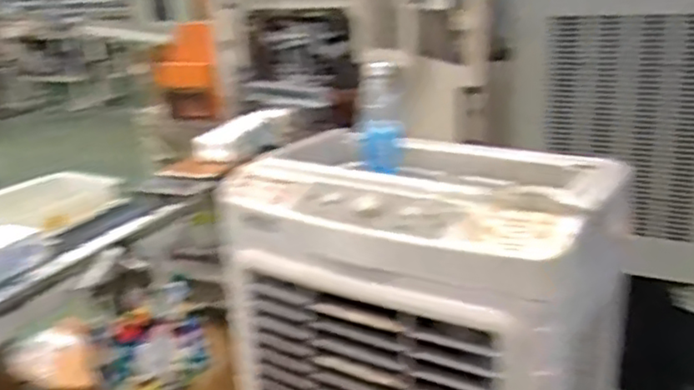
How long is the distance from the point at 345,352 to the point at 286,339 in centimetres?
12.0

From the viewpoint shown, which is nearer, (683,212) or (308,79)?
(683,212)

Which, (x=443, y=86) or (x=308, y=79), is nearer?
(x=443, y=86)

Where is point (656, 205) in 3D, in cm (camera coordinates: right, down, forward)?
(92.0, 3.1, 197.5)

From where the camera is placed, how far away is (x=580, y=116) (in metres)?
1.976

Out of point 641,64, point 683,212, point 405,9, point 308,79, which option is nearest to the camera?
point 641,64

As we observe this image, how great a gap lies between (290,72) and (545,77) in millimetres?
1151

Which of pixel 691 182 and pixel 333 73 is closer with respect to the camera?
pixel 691 182

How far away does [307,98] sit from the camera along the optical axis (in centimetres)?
241.4

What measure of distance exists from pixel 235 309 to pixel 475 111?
99.2cm

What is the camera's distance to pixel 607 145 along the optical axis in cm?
196.9

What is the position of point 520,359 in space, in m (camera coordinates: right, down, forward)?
(0.223, 0.212, 0.858)

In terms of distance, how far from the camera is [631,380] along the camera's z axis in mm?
2500

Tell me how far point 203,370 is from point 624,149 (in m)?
1.390

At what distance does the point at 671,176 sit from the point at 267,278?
1366mm

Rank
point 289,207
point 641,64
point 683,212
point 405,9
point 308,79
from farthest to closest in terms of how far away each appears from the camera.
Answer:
1. point 308,79
2. point 405,9
3. point 683,212
4. point 641,64
5. point 289,207

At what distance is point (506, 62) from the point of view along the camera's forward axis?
2217 millimetres

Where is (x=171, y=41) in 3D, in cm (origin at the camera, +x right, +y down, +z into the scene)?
(-74.4, -65.2, 282.0)

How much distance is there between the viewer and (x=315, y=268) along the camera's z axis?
3.292ft

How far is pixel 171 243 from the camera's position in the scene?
2.138m

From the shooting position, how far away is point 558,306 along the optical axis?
0.853m

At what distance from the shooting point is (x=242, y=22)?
2688 millimetres

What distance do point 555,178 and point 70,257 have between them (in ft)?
3.985
